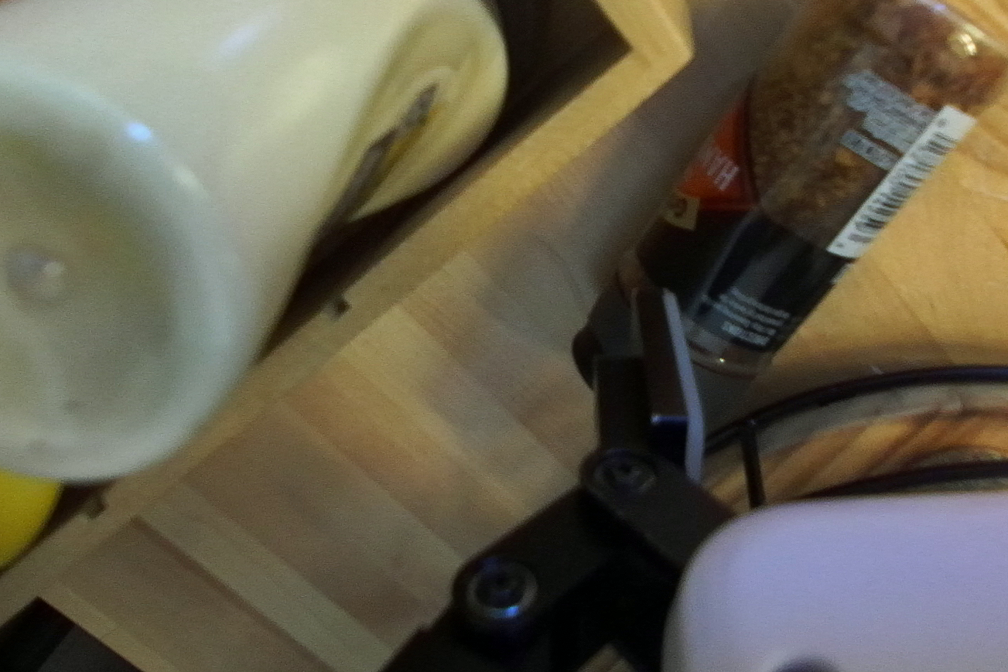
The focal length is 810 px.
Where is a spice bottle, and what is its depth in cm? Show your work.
Location: (847, 122)
Opposite edges: (726, 117), (883, 227)
Span in the image = sqrt((883 - 726)**2 + (227 - 117)**2) = 192 px
Physical span ~ 4.1 cm
Distance from the camera = focal length * physical span / span in the image = 810 * 4.1 / 192 = 17.3 cm
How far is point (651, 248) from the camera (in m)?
0.191
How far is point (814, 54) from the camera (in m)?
0.162
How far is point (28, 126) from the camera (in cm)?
6.5
